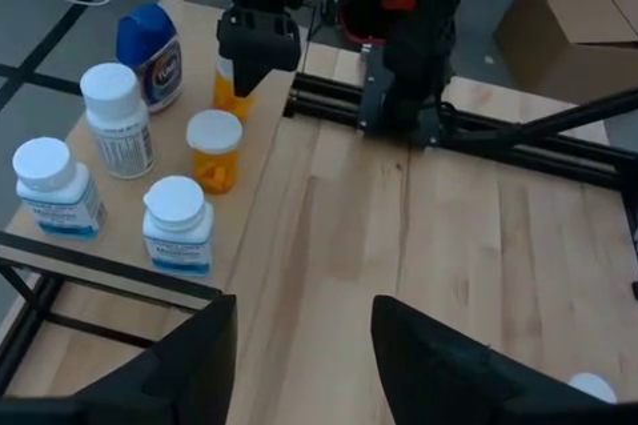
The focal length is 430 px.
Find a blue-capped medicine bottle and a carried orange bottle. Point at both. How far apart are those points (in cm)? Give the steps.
Blue-capped medicine bottle: at (145, 44), depth ≈ 38.2 cm
Carried orange bottle: at (213, 128), depth ≈ 35.8 cm
Difference in the image plane ≈ 10.4 cm
Depth difference = 38.2 - 35.8 = 2.4 cm
Distance = √(difference in the image plane² + depth difference²) = √(10.4² + 2.4²) = 10.7 cm
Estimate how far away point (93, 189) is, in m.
0.34
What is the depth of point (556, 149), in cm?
68.4
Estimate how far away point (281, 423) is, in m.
0.45
